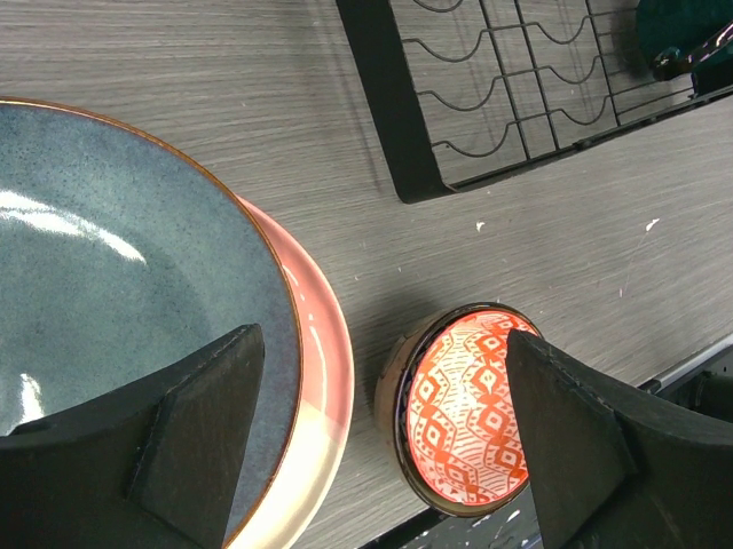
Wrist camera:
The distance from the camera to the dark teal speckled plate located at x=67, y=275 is 21.0 centimeters.
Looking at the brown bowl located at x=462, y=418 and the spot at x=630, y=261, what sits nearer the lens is the brown bowl located at x=462, y=418.
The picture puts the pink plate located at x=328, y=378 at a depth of 26.1 centimeters.
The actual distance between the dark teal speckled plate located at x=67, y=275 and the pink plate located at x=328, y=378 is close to 12.8 centimeters.
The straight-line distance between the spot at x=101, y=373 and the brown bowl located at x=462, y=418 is 19.3 centimeters.
